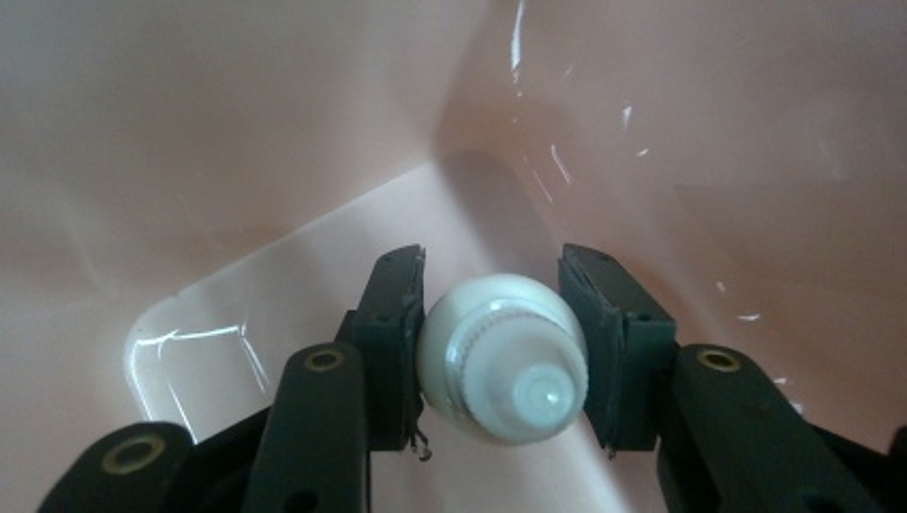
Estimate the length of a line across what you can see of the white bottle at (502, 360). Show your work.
Physical size: about 3.0 cm
Opposite edges: (502, 274), (502, 443)
Size in the image = 443 - 274 = 169 px
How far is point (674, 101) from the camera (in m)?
0.17
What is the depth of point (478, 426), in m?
0.08
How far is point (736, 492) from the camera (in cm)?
5.0
